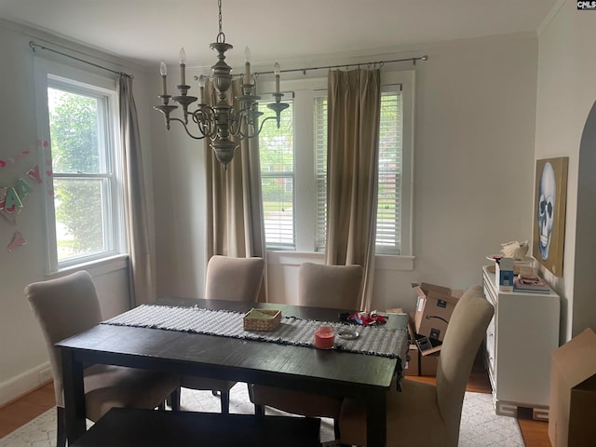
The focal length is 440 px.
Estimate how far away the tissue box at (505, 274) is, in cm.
275.8
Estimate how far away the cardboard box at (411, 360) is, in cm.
339.6
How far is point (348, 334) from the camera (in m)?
2.201
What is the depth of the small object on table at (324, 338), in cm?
205.1
